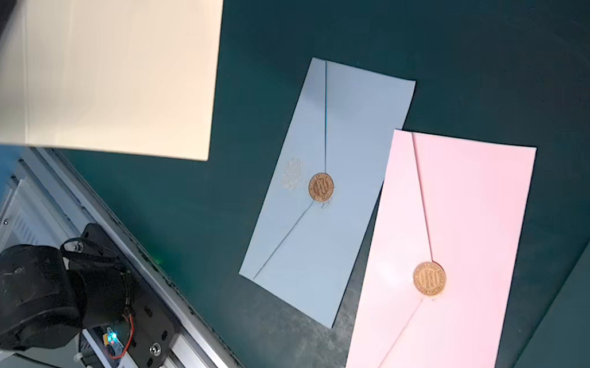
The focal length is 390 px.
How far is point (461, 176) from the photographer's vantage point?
316mm

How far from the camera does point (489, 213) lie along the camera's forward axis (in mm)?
302

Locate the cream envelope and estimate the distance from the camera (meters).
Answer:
(103,16), 0.207 meters

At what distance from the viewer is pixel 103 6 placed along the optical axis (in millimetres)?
206

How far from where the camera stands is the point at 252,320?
1.282 feet

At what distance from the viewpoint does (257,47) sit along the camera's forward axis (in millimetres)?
433

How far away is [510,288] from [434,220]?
72mm

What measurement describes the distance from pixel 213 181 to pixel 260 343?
17.1 centimetres

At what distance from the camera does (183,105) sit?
21.9 centimetres

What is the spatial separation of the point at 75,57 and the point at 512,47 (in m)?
0.31

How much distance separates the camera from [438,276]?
31.4 centimetres

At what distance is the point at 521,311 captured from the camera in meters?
0.28

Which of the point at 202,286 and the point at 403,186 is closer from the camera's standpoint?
the point at 403,186

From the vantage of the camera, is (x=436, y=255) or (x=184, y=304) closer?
(x=436, y=255)

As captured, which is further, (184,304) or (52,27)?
(184,304)

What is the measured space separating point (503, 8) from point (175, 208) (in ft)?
1.24

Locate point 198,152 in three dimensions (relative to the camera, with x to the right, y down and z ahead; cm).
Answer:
(-5.6, -1.8, 22.5)

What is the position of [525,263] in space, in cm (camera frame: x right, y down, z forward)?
(17.2, 5.5, 28.6)
